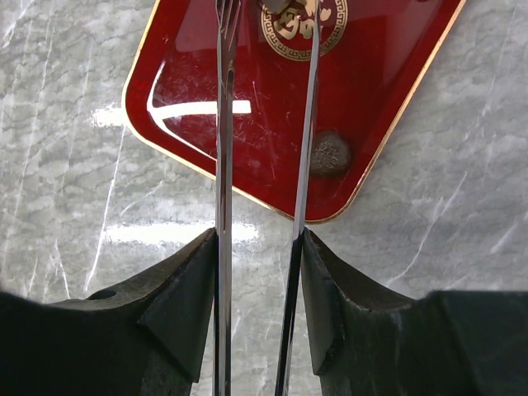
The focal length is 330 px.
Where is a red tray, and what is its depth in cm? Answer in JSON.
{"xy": [380, 44], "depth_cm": 20.5}
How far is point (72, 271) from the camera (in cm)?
26.8
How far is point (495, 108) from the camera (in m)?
0.203
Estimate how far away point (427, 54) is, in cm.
18.8
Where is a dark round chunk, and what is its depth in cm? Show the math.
Location: (331, 160)
Opposite edges: (330, 130), (330, 176)
Size in the image = 176 − 130 = 46 px
Physical size ≈ 3.0 cm
Distance from the camera = focal length × physical size ÷ size in the image = 330 × 3.0 ÷ 46 = 21.5 cm
